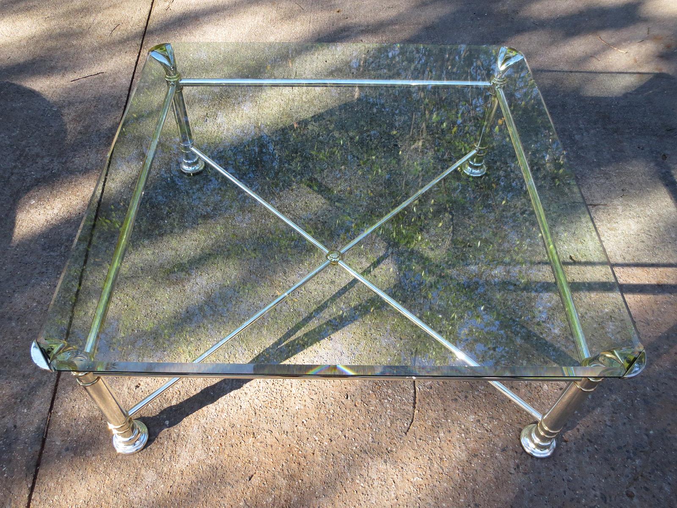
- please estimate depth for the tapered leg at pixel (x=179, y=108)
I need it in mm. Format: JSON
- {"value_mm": 1982}
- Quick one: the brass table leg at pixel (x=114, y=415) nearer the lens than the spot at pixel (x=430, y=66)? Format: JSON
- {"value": true}
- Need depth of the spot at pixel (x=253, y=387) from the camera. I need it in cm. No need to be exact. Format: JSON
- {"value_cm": 189}
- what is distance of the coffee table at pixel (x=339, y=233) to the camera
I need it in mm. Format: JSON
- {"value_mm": 1901}
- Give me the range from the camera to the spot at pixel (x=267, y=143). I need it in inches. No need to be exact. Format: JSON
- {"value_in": 79}
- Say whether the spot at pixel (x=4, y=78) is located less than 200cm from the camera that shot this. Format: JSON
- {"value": false}
